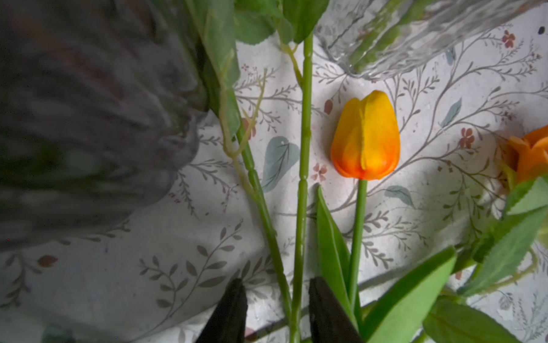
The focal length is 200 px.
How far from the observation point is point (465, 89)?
0.497ft

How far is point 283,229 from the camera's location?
116 millimetres

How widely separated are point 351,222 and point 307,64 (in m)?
0.090

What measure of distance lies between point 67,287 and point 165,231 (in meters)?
0.044

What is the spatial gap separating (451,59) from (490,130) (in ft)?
0.200

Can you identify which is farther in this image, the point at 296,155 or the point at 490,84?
the point at 490,84

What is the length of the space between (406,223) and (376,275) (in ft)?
0.125

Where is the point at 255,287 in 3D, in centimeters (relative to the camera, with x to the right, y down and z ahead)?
(-1.0, 5.9, 11.2)

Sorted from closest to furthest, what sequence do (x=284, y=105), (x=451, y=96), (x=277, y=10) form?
(x=277, y=10)
(x=284, y=105)
(x=451, y=96)

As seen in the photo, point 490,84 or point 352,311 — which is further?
point 490,84

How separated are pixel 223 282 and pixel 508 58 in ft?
0.860

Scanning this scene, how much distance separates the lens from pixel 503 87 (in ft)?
0.531

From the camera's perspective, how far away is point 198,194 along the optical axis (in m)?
0.104

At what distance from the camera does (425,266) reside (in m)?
0.098

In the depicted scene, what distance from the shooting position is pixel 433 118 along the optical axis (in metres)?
0.144

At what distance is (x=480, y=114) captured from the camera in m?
0.156

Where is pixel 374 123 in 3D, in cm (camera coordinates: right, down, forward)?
(4.9, -2.2, 10.0)

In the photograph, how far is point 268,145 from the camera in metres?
0.114

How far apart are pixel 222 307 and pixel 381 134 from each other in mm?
98

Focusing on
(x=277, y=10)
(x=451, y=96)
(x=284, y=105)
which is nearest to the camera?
(x=277, y=10)

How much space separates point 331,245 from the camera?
11.1 centimetres

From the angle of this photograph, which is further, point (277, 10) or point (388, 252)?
point (388, 252)

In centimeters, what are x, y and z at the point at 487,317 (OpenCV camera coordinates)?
(11.4, 7.3, 10.9)
